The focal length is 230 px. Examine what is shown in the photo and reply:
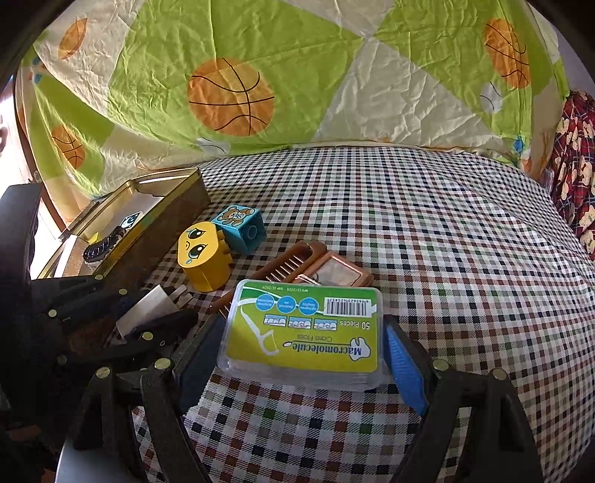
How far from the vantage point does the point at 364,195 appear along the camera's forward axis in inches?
9.99

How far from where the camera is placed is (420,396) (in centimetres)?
6.0

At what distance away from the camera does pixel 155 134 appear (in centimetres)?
35.5

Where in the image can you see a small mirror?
(334,273)

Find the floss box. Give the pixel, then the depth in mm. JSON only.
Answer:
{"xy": [305, 345], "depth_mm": 96}

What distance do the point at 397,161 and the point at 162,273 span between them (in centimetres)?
35.3

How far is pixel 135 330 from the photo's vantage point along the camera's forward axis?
0.366 feet

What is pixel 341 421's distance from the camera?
0.099 meters

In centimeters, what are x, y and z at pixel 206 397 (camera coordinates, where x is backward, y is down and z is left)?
(-11.5, 8.9, 5.9)

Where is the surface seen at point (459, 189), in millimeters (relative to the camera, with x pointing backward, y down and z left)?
(-244, -89, -213)

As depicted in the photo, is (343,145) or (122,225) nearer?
(122,225)

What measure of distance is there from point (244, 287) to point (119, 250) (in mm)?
147

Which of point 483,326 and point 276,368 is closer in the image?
point 276,368

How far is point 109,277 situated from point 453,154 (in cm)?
53.2

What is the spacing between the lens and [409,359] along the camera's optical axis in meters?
0.075

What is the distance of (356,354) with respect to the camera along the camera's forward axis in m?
0.092

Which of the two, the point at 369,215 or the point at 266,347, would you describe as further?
the point at 369,215

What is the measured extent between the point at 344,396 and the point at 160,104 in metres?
0.501

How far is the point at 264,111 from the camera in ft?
1.055
